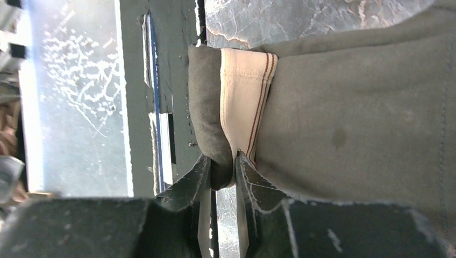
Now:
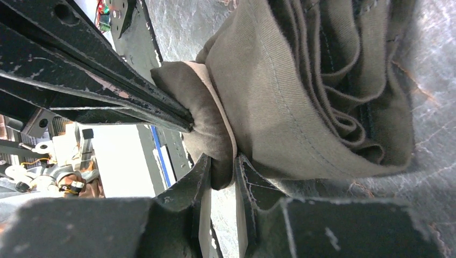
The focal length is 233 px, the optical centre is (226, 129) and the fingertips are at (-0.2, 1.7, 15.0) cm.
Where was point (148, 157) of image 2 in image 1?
[134, 118]
